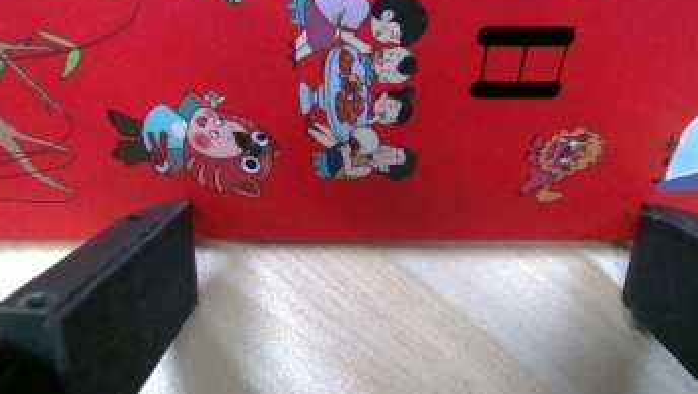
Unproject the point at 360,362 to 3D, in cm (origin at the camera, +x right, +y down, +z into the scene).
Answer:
(0.2, 3.3, 9.0)

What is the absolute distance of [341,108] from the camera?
7.1cm

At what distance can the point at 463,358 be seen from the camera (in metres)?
0.09

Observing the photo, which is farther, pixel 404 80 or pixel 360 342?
pixel 360 342

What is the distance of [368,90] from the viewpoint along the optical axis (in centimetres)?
6.9

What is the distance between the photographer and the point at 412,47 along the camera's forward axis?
0.07m

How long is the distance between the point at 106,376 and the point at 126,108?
0.04 metres

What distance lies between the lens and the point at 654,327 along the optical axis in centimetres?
8.0

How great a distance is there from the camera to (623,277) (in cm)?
9.3

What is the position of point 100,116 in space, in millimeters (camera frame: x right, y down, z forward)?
(-41, -13, 74)

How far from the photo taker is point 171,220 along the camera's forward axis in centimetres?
7.6

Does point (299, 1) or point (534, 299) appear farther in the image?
point (534, 299)

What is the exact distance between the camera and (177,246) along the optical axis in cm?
7.8

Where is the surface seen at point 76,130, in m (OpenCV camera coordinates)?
(-0.046, -0.011, 0.076)

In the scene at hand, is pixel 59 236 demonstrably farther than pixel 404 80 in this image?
Yes

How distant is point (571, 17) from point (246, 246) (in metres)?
0.08

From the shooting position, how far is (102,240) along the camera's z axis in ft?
0.23

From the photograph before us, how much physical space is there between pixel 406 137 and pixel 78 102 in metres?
0.05

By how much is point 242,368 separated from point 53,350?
42 millimetres

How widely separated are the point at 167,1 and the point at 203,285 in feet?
0.19

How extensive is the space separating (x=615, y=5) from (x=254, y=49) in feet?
0.17
